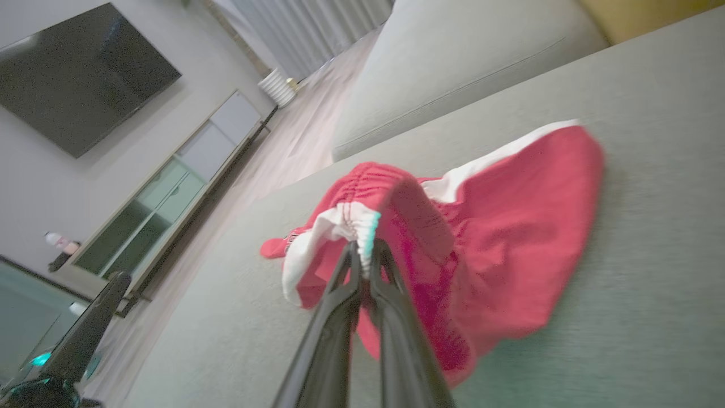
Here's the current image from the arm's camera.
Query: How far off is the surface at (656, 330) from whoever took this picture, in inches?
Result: 5.1 in
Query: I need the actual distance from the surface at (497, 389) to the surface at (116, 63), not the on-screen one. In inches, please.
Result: 126.0 in
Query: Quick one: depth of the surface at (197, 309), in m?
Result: 0.453 m
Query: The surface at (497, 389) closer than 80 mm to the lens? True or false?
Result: false
